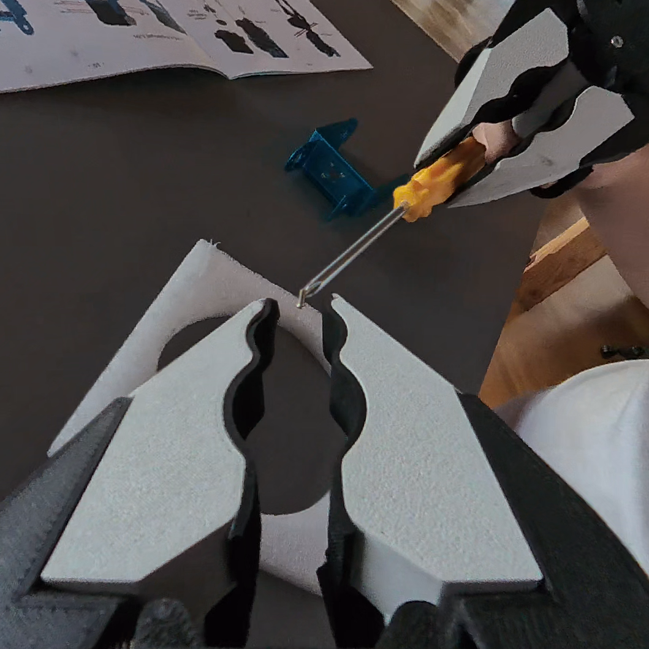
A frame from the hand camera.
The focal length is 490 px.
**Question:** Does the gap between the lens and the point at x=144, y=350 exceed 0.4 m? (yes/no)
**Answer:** no

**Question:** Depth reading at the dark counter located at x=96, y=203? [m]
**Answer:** 0.222 m

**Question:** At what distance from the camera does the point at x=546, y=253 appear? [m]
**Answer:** 2.554 m

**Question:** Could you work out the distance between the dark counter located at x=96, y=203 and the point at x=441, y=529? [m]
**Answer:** 0.211 m

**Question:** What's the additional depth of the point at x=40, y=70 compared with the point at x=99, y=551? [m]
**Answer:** 0.183 m

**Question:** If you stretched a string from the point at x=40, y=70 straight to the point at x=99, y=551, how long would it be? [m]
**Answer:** 0.266 m

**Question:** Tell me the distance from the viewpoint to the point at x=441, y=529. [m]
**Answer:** 0.070 m

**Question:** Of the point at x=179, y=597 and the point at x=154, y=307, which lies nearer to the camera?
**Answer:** the point at x=179, y=597

